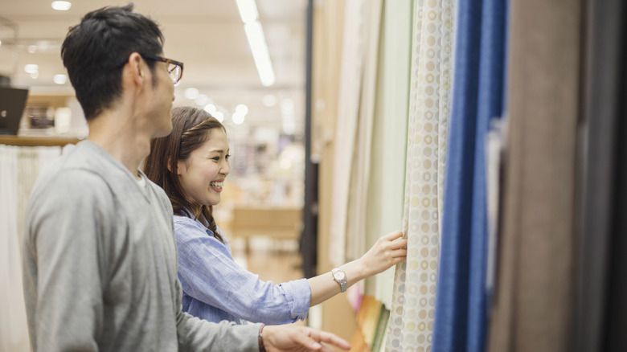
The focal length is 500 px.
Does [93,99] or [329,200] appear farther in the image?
[329,200]

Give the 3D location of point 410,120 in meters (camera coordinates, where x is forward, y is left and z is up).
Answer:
(1.40, -0.27, 0.16)

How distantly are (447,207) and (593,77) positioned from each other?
431mm

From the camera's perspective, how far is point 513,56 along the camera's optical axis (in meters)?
0.86

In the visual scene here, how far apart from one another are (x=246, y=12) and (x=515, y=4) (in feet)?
20.8

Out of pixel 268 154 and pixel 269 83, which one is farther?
pixel 268 154

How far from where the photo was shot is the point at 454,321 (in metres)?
1.11

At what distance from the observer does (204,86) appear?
44.4 feet

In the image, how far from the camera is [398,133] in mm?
1760

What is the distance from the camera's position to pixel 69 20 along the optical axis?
5.77ft

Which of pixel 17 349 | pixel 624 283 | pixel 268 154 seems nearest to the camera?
pixel 624 283

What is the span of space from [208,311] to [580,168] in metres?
1.09

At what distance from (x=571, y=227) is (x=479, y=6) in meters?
0.53

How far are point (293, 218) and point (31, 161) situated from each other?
6.91 metres

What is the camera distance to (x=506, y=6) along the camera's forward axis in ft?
3.39

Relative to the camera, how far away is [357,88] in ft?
8.23

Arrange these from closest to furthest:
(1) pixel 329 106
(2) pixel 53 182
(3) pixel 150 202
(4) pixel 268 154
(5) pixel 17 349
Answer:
(2) pixel 53 182 → (3) pixel 150 202 → (5) pixel 17 349 → (1) pixel 329 106 → (4) pixel 268 154

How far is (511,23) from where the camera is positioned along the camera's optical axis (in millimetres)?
868

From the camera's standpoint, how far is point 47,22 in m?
2.68

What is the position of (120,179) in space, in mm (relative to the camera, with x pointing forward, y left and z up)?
(1021, 399, -7)

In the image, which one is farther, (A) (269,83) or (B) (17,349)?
(A) (269,83)

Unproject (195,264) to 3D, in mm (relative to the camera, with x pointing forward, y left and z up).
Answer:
(1396, 332, -248)

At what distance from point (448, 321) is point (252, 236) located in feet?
27.6
